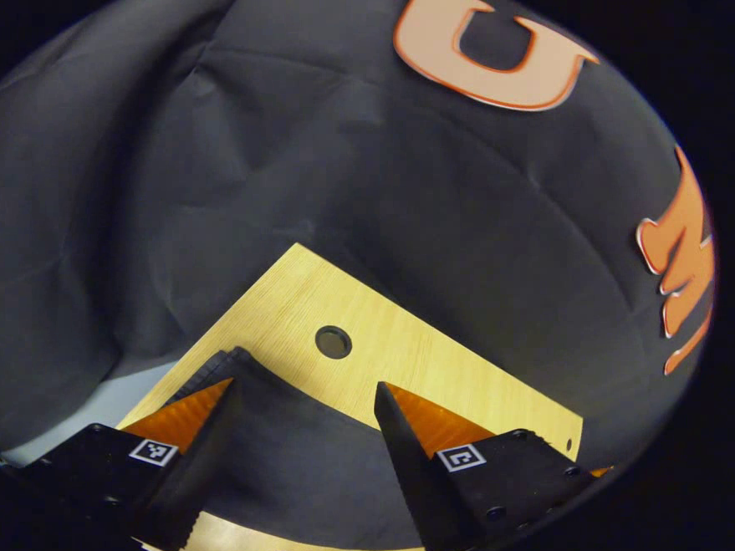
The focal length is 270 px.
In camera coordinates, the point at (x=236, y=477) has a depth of 0.18 meters.
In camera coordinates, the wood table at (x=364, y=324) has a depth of 0.44 meters.
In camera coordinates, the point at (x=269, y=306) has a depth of 0.37 meters.
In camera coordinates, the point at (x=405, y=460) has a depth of 0.09 meters.
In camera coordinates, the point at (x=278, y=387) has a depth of 0.28 meters.
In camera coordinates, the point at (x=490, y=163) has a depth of 0.32 meters.
